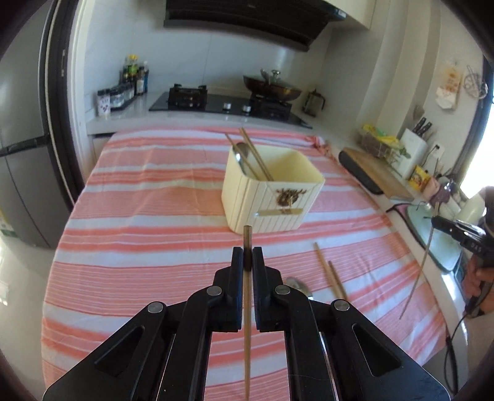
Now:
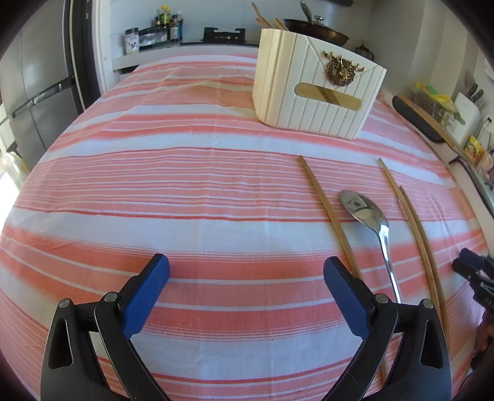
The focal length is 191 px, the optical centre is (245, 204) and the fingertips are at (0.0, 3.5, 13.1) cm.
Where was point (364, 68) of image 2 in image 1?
[306, 190]
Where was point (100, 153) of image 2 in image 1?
[124, 266]
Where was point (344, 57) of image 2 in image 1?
[291, 189]
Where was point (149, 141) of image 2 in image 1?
[161, 259]
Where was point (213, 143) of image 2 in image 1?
[205, 259]
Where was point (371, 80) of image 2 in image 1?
[311, 195]
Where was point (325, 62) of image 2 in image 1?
[277, 195]
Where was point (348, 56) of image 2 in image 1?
[294, 187]
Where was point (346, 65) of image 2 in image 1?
[292, 194]
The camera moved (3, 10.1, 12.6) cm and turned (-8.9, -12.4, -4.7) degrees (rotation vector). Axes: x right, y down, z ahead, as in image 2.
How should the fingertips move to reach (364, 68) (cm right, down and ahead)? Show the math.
In image 1: (306, 190)
Lens distortion: too large to triangulate
Depth ≈ 14.6 cm
Right of the camera ≈ 13.9 cm
Down from the camera ≈ -15.8 cm
Offset = (right, down, depth) - fingertips = (13.9, -15.8, 14.6) - (0.0, 3.5, 13.1) = (13.9, -19.3, 1.5) cm
Is that point where the fingertips would close? no
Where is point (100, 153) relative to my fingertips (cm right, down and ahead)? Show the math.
In image 1: (124, 266)
Lens distortion: too large to triangulate
Depth ≈ 16.6 cm
Right of the camera ≈ -16.5 cm
Down from the camera ≈ -5.8 cm
Offset = (right, down, depth) - fingertips = (-16.5, -5.8, 16.6) - (0.0, 3.5, 13.1) = (-16.5, -9.3, 3.5) cm
Is that point where the fingertips would close? no
